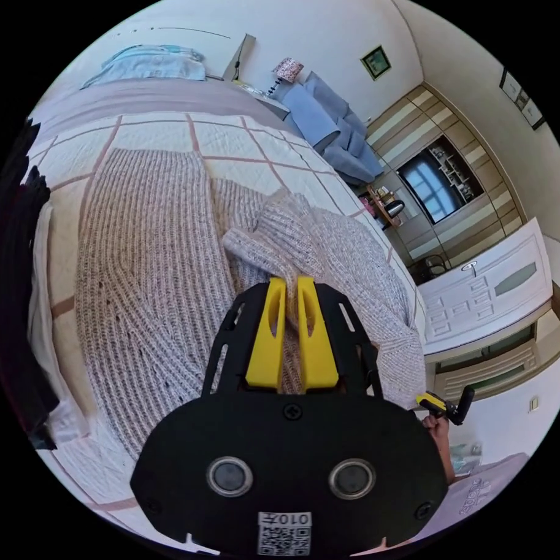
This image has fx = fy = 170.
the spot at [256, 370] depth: 6.6 cm
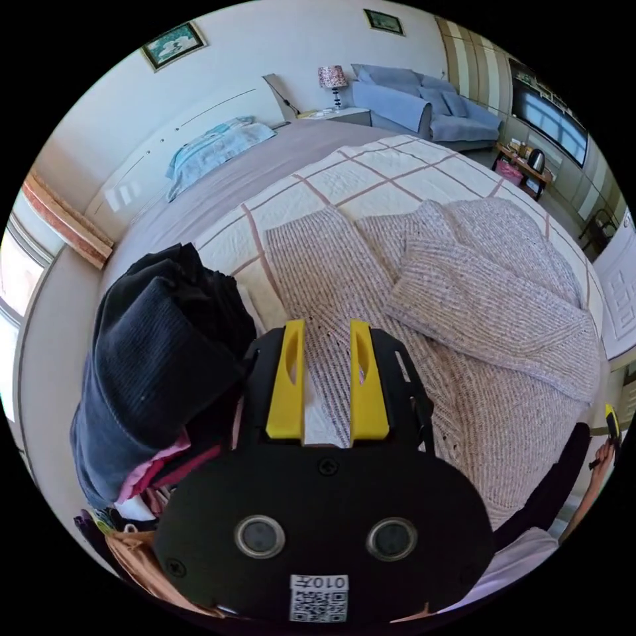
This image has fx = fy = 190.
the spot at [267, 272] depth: 34.6 cm
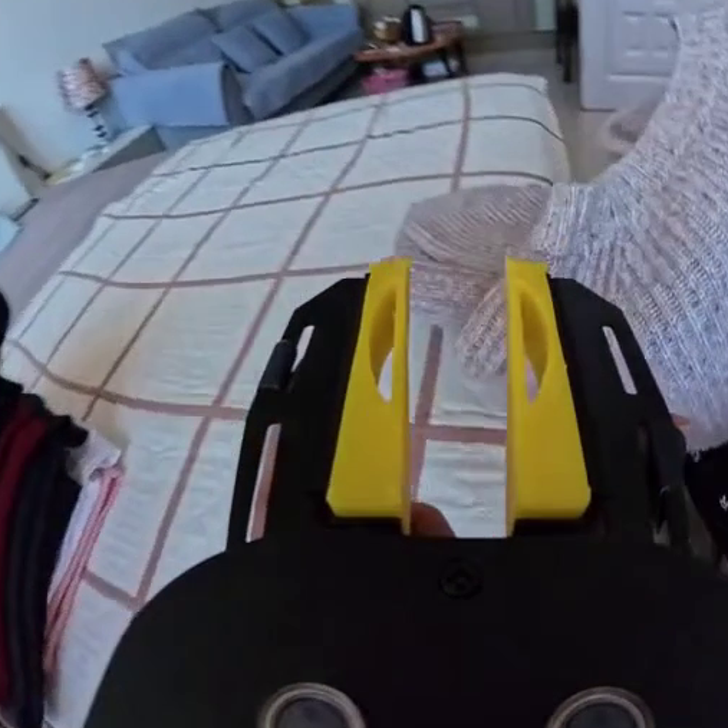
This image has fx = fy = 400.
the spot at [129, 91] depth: 175.9 cm
